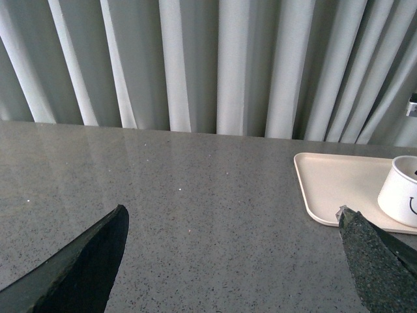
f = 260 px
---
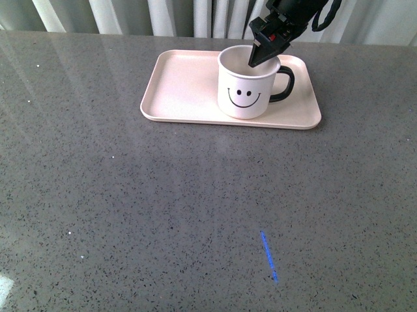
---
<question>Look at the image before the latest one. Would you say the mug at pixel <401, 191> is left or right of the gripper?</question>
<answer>Right.</answer>
